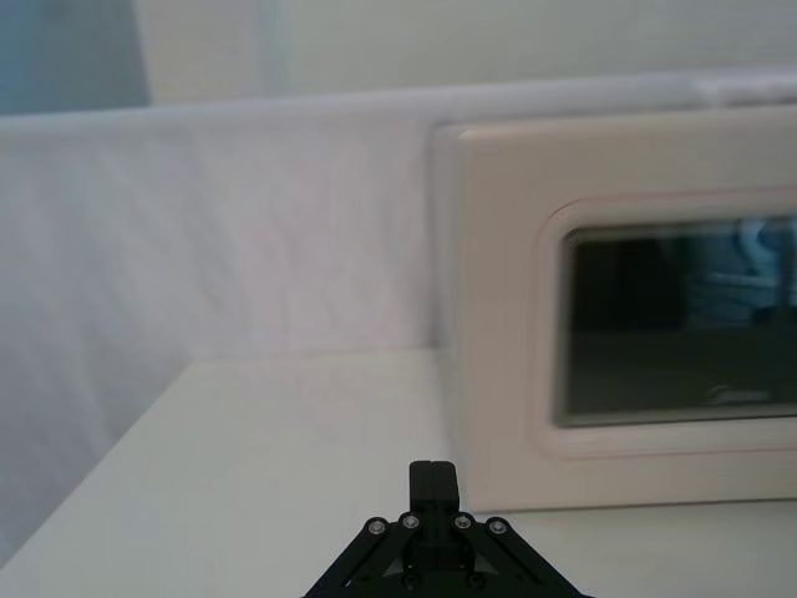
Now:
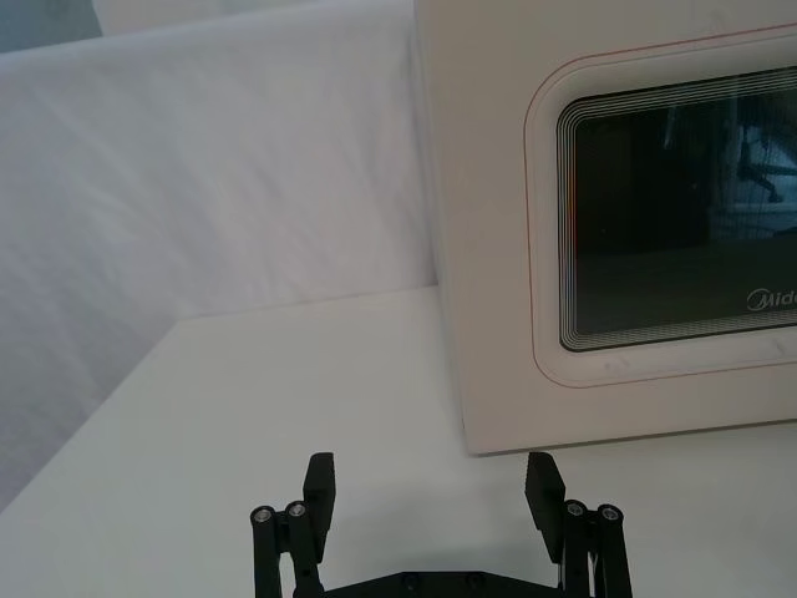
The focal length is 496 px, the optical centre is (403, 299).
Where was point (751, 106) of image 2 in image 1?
[713, 244]
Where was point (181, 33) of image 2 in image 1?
[228, 109]
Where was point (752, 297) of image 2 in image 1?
[715, 392]
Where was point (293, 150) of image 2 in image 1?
[316, 216]
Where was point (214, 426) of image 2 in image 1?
[229, 470]
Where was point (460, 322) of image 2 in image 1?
[469, 397]
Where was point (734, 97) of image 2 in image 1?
[699, 236]
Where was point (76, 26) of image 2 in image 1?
[126, 87]
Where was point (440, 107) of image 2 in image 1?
[469, 227]
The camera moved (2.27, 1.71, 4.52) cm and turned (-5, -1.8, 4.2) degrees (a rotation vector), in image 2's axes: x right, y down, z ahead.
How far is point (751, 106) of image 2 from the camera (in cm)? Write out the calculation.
Match in image 1: (713, 244)
Lens distortion: small
Without the rotation = (713, 244) rotated by (5, 1.8, -4.2) degrees = (734, 174)
Parallax in y = 174 − 106 = 68 px
Pixels from centre = 174 − 299 = -125 px
Depth = (focal length × move down − pixels from centre × move ahead) ÷ parallax = (496 × 1.71 − (-125) × 4.52) ÷ 68 = (848.16 − (-565)) ÷ 68 = 1413.16 ÷ 68 = 20.8 cm
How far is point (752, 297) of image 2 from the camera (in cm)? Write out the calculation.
Match in image 1: (715, 392)
Lens distortion: small
Without the rotation = (715, 392) rotated by (5, 1.8, -4.2) degrees = (738, 326)
Parallax in y = 326 − 297 = 29 px
Pixels from centre = 326 − 299 = 27 px
Depth = (focal length × move down − pixels from centre × move ahead) ÷ parallax = (496 × 1.71 − 27 × 4.52) ÷ 29 = (848.16 − 122.04) ÷ 29 = 726.12 ÷ 29 = 25.0 cm
